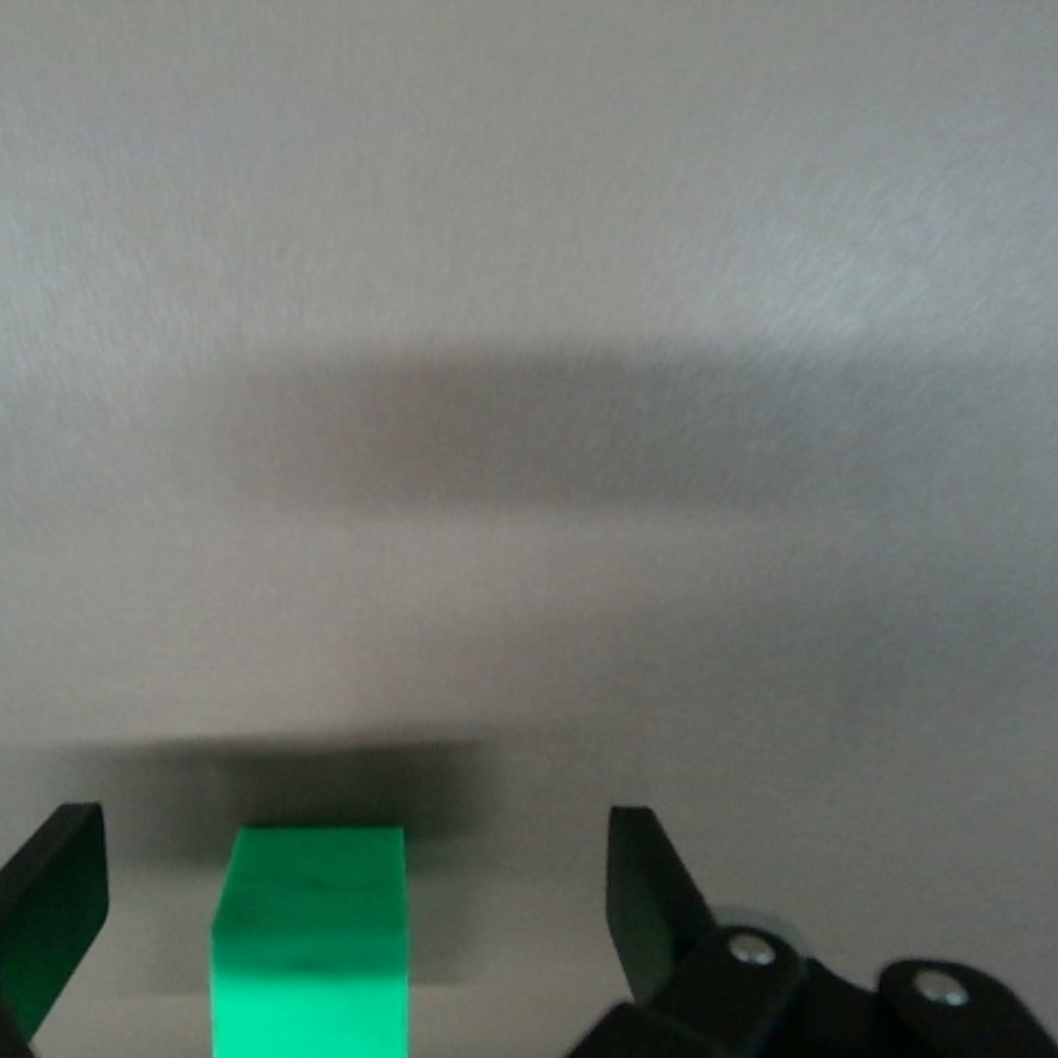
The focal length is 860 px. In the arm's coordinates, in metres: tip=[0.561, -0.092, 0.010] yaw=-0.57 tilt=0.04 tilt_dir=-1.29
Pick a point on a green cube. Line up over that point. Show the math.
Green cube: pixel (309, 937)
Going straight down, the gripper lands at: (358, 861)
Offset right in the image ~ -0.008 m
Offset up in the image ~ -0.001 m
Image right, in the arm's axes = (cos(yaw), sin(yaw)) = (cos(-0.57), sin(-0.57)) = (0.842, -0.540)
Image up, in the arm's axes = (-sin(yaw), cos(yaw)) = (0.540, 0.842)
Move = offset right * image right + offset up * image up = -0.008 * (0.842, -0.540) + (-0.001) * (0.540, 0.842) = (-0.007, 0.003) m
Goal = tip + move = (0.561, -0.092) + (-0.007, 0.003) = (0.554, -0.089) m
Length of the move = sqrt((-0.007)**2 + 0.003**2) = 0.008 m
Lined up before moving (within 0.02 m)? 0.008 < 0.02, so yes
